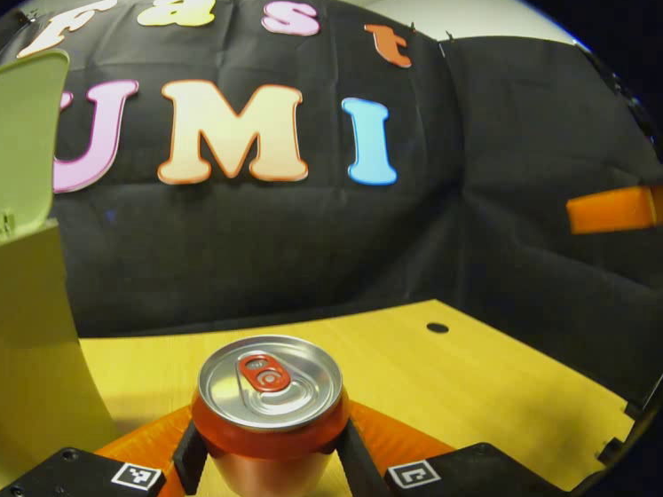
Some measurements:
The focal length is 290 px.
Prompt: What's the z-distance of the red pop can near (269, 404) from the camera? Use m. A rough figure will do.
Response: 0.09

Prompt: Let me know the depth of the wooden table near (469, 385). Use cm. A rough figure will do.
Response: 37

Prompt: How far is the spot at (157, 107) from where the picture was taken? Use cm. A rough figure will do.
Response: 43

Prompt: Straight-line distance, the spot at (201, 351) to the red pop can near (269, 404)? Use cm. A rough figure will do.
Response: 41

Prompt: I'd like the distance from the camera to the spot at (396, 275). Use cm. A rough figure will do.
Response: 83

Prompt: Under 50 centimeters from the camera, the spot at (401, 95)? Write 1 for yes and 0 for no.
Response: 0

